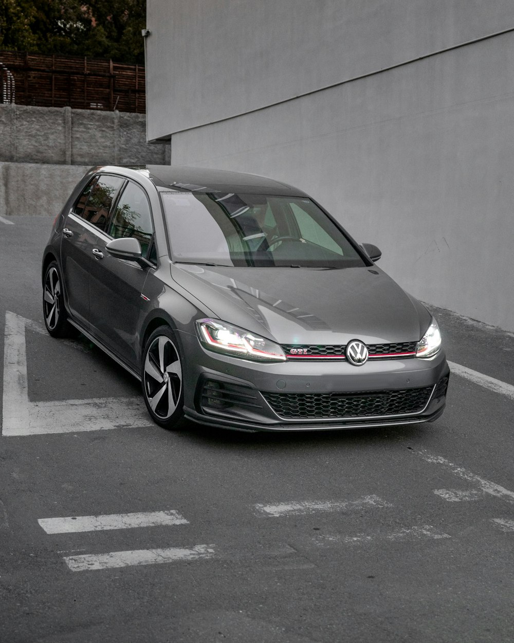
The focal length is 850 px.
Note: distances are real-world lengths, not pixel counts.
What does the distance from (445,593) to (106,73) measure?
3441 centimetres

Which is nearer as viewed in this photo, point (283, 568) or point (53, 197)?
point (283, 568)

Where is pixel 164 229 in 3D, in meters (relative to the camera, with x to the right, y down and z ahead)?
(-0.66, -0.66, 6.12)

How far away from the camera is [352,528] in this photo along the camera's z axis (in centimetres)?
425

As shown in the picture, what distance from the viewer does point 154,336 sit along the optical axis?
5.65 m

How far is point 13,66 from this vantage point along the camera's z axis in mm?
33375

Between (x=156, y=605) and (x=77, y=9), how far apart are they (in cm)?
6020

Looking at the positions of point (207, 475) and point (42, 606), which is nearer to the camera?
point (42, 606)

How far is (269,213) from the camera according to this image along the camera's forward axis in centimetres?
660

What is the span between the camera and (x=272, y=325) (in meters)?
5.13

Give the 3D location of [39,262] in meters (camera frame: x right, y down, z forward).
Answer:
(-3.37, -0.92, 13.20)

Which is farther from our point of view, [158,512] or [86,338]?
[86,338]

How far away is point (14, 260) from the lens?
43.2 feet

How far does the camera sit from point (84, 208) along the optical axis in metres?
7.57

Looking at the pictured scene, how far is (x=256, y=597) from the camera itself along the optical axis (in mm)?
3451

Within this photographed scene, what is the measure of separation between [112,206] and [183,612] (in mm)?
4325

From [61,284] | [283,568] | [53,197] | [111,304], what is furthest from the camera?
[53,197]

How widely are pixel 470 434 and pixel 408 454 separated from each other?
75 cm

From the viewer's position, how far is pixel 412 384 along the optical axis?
210 inches

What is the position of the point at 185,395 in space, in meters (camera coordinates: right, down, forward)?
(-0.44, 0.46, 5.31)

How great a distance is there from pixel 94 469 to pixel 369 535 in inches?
65.8

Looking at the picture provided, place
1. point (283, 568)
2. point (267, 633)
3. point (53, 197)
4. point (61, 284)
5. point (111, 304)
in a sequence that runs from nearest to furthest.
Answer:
1. point (267, 633)
2. point (283, 568)
3. point (111, 304)
4. point (61, 284)
5. point (53, 197)

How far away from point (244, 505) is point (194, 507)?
0.27 meters
